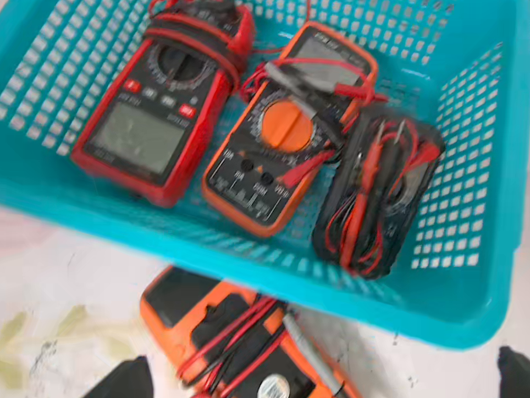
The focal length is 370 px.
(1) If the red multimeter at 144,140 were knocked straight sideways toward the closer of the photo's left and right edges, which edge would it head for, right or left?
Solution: left
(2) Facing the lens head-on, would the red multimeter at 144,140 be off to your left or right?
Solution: right
